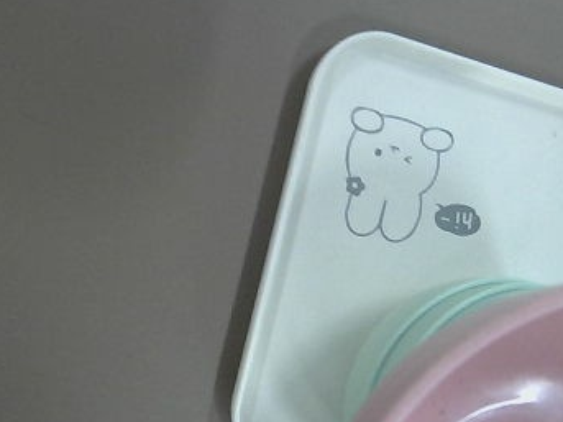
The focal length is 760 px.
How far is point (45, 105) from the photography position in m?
0.33

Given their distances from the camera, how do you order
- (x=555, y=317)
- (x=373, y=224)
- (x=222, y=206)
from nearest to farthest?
(x=555, y=317)
(x=222, y=206)
(x=373, y=224)

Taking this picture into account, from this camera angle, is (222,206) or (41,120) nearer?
(41,120)

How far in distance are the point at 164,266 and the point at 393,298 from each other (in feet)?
0.40

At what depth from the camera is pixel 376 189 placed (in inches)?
15.16

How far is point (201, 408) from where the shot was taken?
363 millimetres

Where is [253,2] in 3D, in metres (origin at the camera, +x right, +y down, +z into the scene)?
(-0.013, -0.097, 0.355)

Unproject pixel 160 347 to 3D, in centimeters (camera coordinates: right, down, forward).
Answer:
(-5.6, 6.3, 35.3)

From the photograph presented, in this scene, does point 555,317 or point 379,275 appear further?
point 379,275

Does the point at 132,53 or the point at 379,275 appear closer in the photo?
the point at 132,53

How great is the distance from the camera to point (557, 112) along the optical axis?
419 mm

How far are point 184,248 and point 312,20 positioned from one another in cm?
12.5

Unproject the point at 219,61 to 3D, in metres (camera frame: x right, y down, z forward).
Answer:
(-0.029, -0.069, 0.351)

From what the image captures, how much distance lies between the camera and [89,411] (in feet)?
1.13

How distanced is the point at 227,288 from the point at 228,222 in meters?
0.03

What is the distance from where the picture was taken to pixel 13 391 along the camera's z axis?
1.085 feet

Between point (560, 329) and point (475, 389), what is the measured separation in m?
0.03

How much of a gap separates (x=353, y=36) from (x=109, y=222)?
0.470 ft

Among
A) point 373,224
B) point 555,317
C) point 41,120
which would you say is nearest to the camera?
point 555,317

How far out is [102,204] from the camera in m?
0.34

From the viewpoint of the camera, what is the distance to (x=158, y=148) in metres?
0.34

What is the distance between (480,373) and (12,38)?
0.758 ft

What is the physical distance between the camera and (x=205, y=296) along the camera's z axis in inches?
14.12
